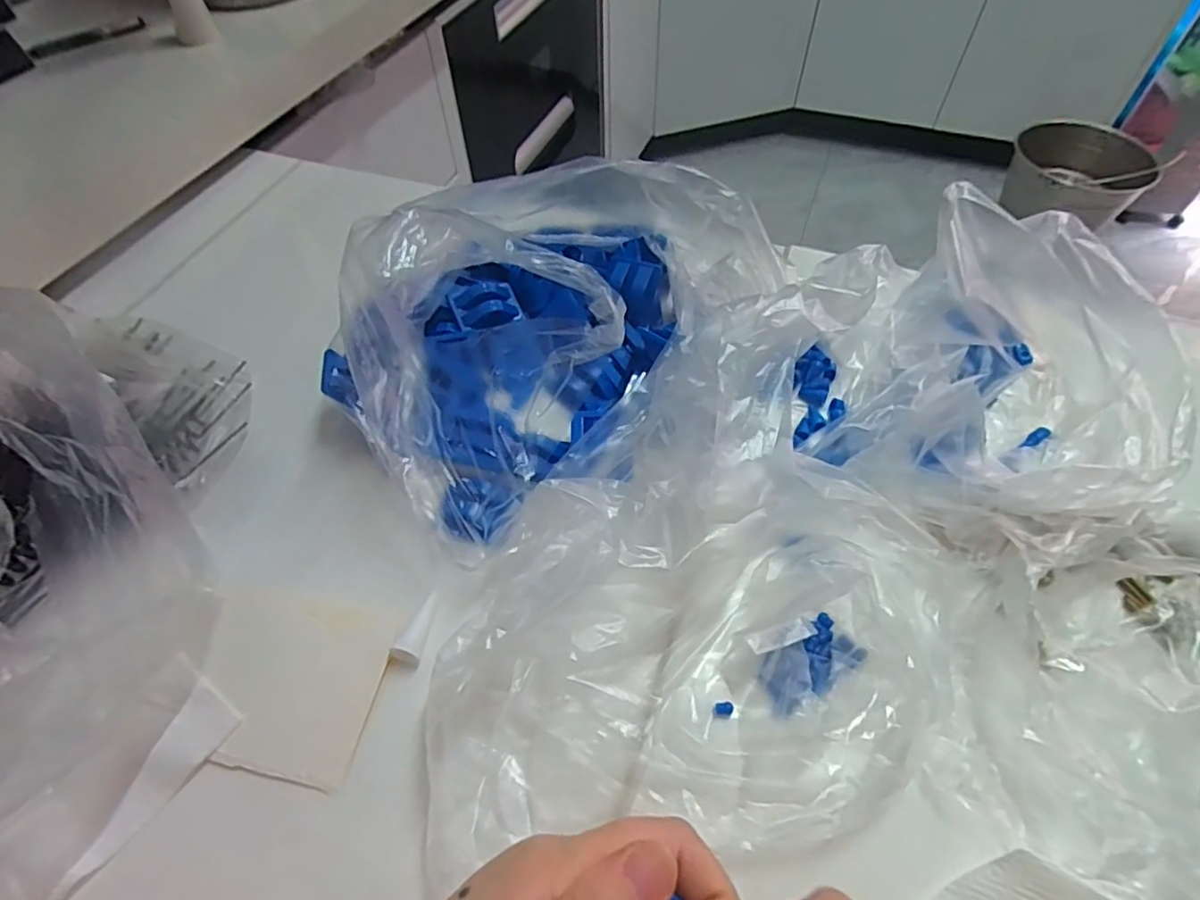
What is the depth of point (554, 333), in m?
0.277
